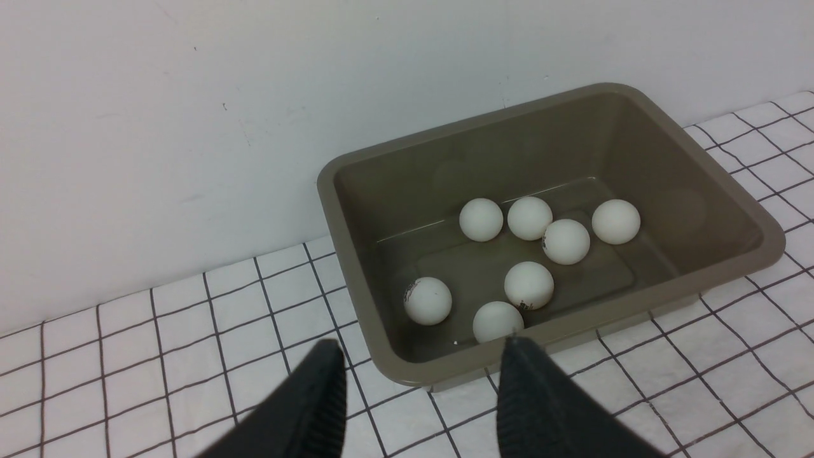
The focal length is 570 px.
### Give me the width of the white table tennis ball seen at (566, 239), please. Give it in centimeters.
3.9 cm.

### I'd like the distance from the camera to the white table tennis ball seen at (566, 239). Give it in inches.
19.2 in.

